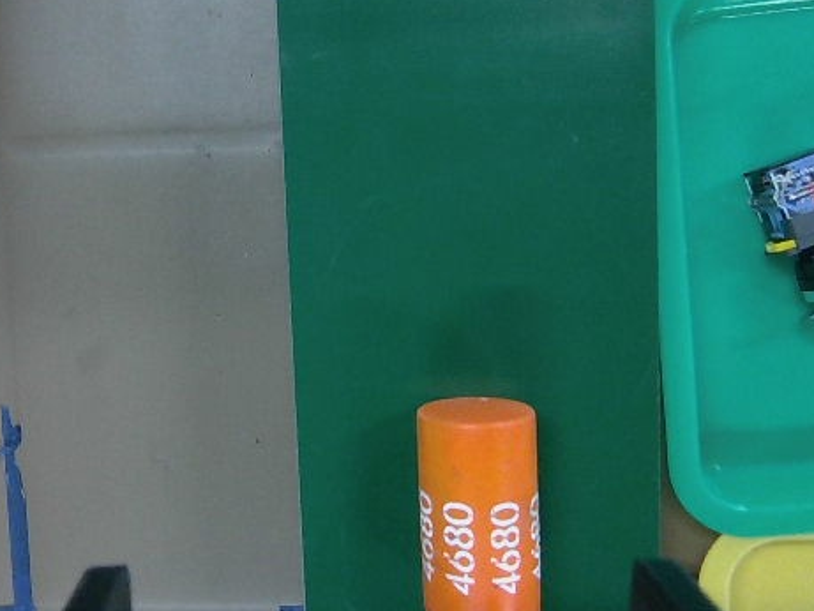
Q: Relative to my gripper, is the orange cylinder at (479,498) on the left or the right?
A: Right for the orange cylinder at (479,498).
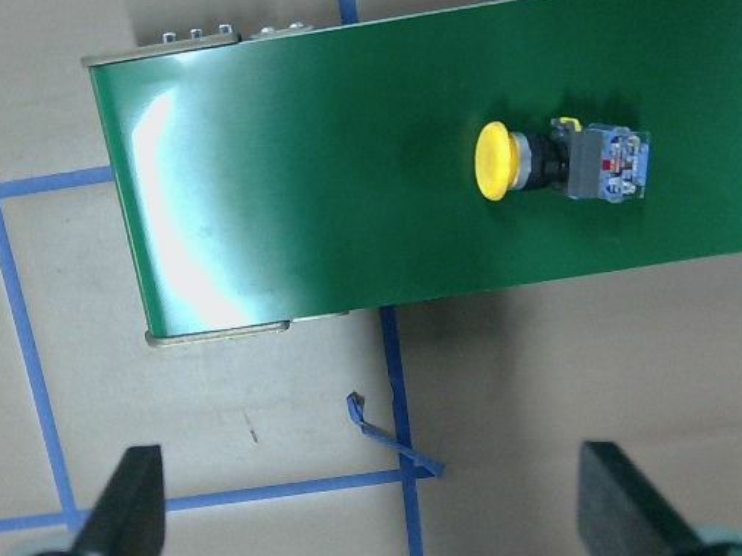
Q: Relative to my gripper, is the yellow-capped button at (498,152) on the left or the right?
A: Right for the yellow-capped button at (498,152).
